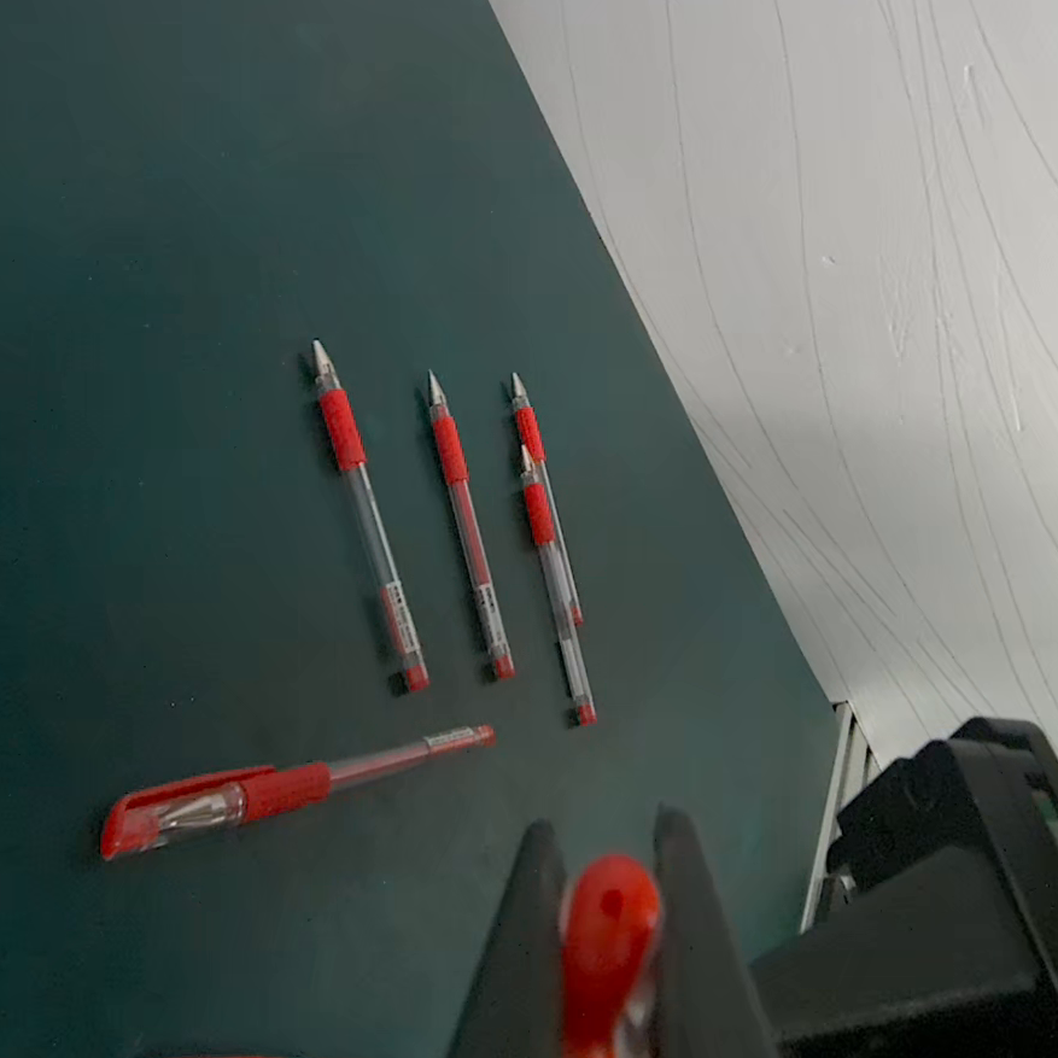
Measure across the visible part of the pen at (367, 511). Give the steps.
Physical size ~ 13.4 cm
Edges: (315, 341), (422, 688)
Apparent size = sqrt((422 - 315)**2 + (688 - 341)**2) = 363 px
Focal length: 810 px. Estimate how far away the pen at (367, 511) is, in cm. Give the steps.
Distance from the camera = focal length * physical size / apparent size = 810 * 13.4 / 363 = 29.9 cm
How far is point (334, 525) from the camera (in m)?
0.30
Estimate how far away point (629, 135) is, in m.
0.74
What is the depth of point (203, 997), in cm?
20.1
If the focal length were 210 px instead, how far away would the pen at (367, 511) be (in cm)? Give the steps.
Distance from the camera = focal length * physical size / apparent size = 210 * 13.4 / 363 = 7.8 cm
